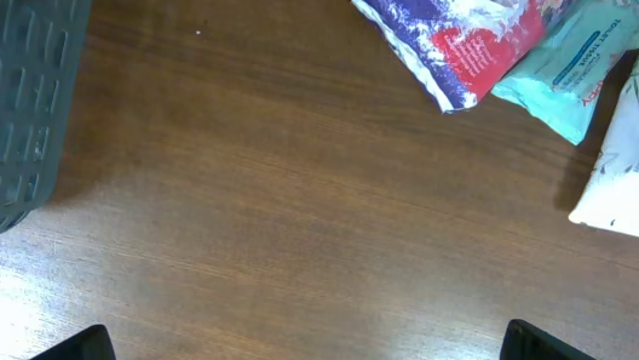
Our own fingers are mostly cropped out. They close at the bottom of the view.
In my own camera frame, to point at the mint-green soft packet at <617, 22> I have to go up.
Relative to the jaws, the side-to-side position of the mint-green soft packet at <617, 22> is 241 millimetres to the right.
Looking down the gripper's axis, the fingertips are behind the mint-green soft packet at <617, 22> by 267 millimetres.
